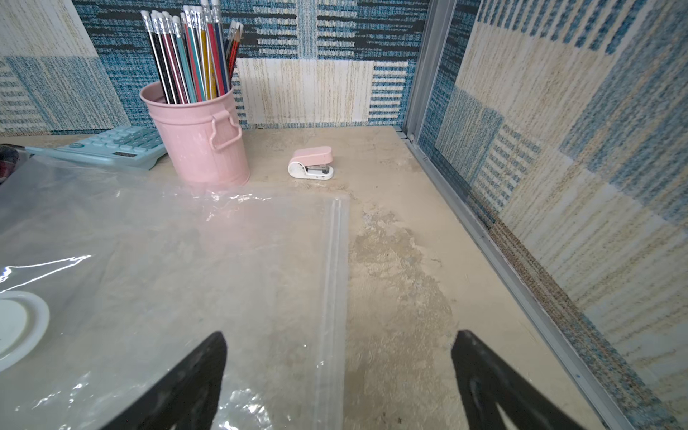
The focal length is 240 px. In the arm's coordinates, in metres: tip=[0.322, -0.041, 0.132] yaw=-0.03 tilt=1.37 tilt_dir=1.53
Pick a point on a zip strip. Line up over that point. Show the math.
Zip strip: at (333, 279)
Where the gripper would land: below the picture
Offset right in the picture ≈ 0.000 m
Offset up in the picture ≈ 0.112 m
Picture right, in the arm's axes = (cos(yaw), sin(yaw)) = (cos(-0.03), sin(-0.03)) = (1.000, -0.030)
Picture up, in the arm's axes = (-sin(yaw), cos(yaw)) = (0.030, 1.000)
Move = offset right · picture right + offset up · picture up = 0.000 · (1.000, -0.030) + 0.112 · (0.030, 1.000) = (0.003, 0.112) m
Goal = tip + move = (0.322, -0.041) + (0.003, 0.112) = (0.325, 0.071) m
Distance to move = √(0.003² + 0.112²) = 0.112 m
Lined up before the move (within 0.02 m)? 0.112 ≥ 0.02, so no
